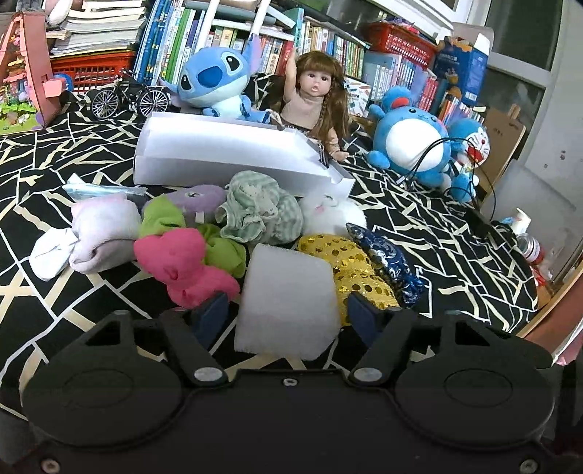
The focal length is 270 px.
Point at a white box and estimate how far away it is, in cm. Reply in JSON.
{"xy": [185, 150], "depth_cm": 37.6}
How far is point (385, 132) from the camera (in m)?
0.616
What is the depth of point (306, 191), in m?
0.373
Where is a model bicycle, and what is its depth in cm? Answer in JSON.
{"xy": [142, 99], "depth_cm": 47.1}
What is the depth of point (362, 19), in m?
0.750
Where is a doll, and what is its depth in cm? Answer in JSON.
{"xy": [314, 94], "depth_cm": 53.6}
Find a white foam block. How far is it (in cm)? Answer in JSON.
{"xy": [288, 310], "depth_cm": 13.9}
